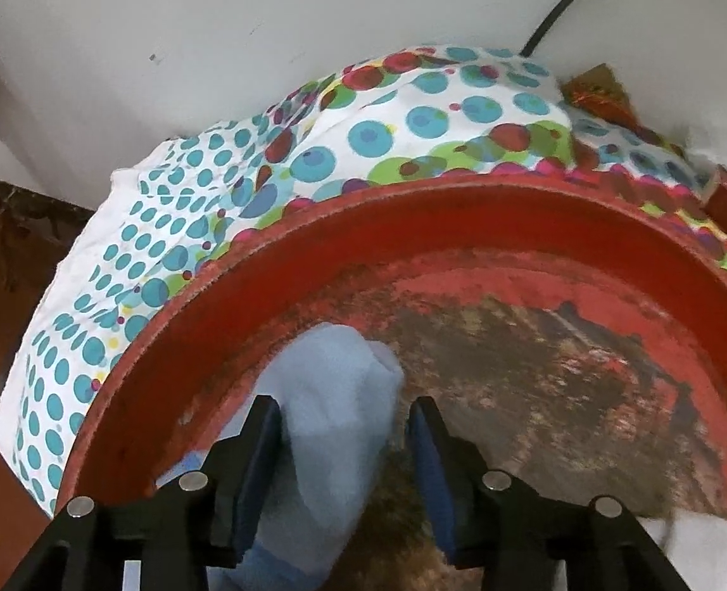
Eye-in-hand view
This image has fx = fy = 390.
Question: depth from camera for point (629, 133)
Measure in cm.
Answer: It's about 22.7 cm away.

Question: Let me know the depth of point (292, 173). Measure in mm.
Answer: The depth is 198 mm.

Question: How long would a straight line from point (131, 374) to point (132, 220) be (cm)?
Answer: I'd say 39.0 cm.

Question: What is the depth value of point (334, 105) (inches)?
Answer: I'd say 9.0 in.

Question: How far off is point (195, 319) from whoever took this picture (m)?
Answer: About 0.138 m.

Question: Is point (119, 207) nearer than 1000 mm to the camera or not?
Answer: yes

